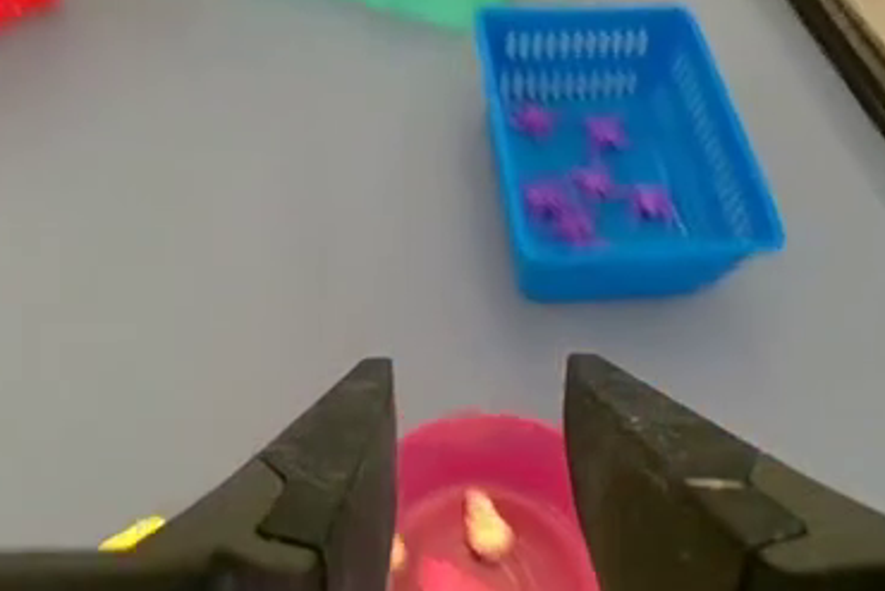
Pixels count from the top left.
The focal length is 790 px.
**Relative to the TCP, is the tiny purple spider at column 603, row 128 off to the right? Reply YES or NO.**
YES

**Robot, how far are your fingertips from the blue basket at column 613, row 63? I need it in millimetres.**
349 millimetres

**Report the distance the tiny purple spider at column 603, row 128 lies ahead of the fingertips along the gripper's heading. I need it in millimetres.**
322 millimetres

